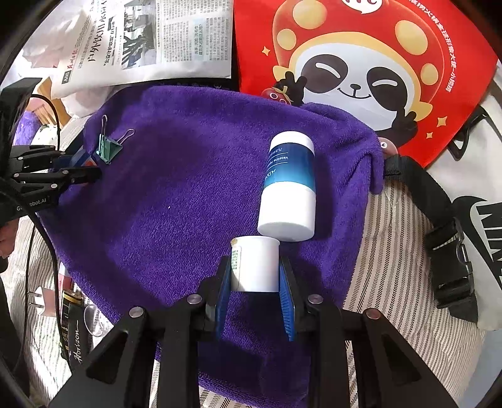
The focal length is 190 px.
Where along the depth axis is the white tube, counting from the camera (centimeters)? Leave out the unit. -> 9.8
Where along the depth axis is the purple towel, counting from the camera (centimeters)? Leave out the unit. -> 14.7
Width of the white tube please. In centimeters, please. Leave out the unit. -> 2.6
